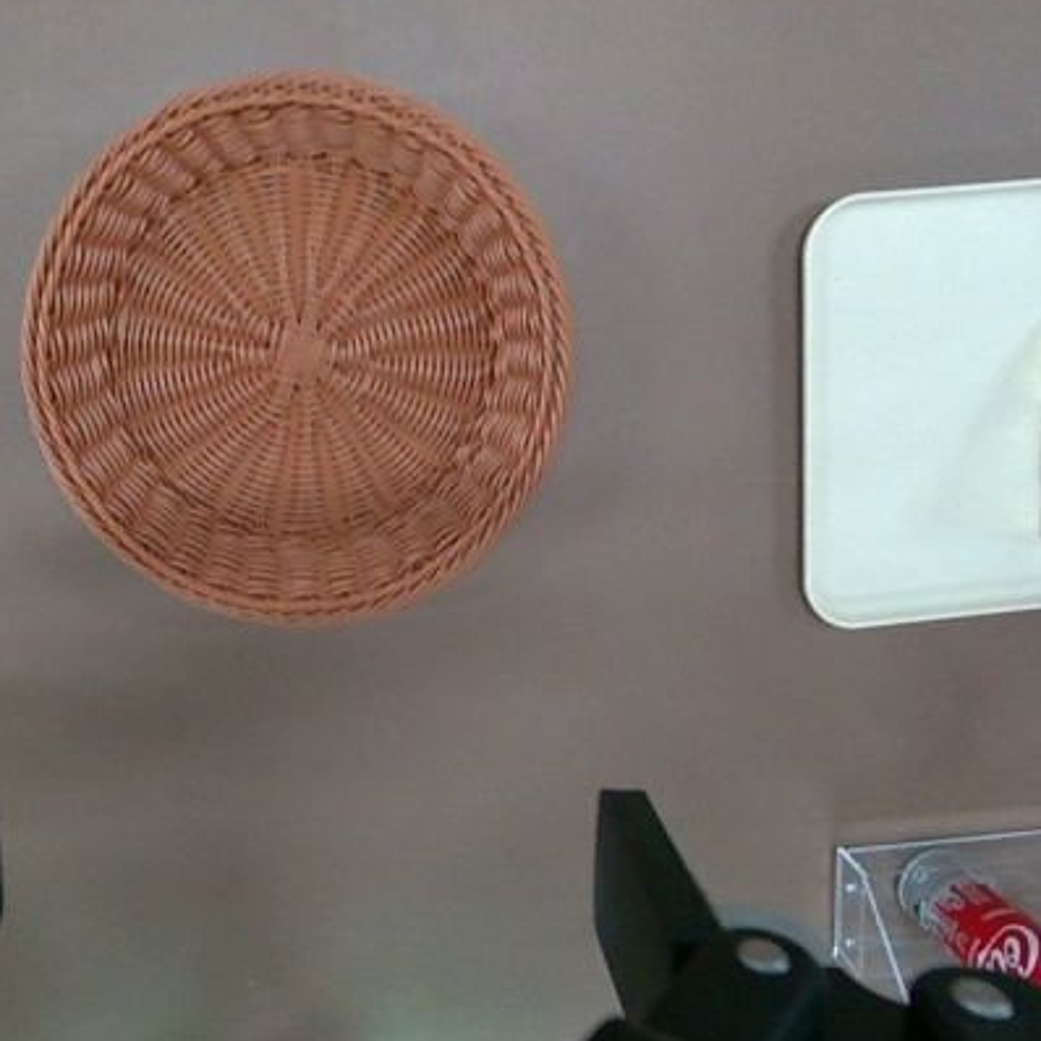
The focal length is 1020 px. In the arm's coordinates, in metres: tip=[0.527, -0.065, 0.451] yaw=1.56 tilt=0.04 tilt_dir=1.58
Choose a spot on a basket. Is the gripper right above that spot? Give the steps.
Basket: at (302, 320)
Going straight down, the gripper lands at: (329, 446)
Gap right in the image ≈ -0.014 m
Gap up in the image ≈ 0.073 m
Image right, in the arm's axes = (cos(yaw), sin(yaw)) = (cos(1.56), sin(1.56)) = (0.011, 1.000)
Image up, in the arm's axes = (-sin(yaw), cos(yaw)) = (-1.000, 0.011)
Move = gap right × image right + gap up × image up = -0.014 × (0.011, 1.000) + 0.073 × (-1.000, 0.011) = (-0.073, -0.013) m
Goal = tip + move = (0.527, -0.065) + (-0.073, -0.013) = (0.454, -0.078) m
Length of the move = √((-0.073)² + (-0.013)²) = 0.074 m
Lined up (within 0.02 m)? 0.074 ≥ 0.02, so no
